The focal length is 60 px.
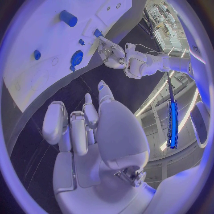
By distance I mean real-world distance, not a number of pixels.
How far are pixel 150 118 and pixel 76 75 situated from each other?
9.967 ft

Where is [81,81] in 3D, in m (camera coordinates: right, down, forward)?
(-0.371, -0.326, 0.883)

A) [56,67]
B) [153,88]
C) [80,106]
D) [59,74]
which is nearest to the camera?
[56,67]

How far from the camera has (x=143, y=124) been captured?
8.147ft

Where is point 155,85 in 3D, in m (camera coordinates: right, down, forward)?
(1.164, -0.400, 1.072)

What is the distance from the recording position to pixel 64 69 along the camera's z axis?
186mm

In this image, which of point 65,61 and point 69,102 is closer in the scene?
point 65,61

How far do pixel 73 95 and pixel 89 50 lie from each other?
623 millimetres

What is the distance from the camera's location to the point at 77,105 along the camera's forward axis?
0.775m

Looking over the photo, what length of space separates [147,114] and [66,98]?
3.042 meters

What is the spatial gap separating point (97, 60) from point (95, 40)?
0.909 feet

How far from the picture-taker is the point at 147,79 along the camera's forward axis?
39.76 inches

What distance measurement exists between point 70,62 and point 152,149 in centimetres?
330.1

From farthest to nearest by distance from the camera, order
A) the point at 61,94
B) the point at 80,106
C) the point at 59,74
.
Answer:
the point at 80,106, the point at 61,94, the point at 59,74

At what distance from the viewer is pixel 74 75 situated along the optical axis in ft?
1.036

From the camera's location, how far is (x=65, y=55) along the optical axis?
0.464 ft

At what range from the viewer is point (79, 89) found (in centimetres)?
82.8

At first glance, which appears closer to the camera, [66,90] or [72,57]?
[72,57]

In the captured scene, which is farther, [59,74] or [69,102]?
[69,102]

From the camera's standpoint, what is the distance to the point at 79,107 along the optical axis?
79.2 centimetres

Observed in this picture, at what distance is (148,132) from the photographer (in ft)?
7.533

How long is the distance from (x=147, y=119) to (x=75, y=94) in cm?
295.3

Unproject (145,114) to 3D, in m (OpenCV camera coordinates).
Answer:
(1.914, 0.299, 2.463)
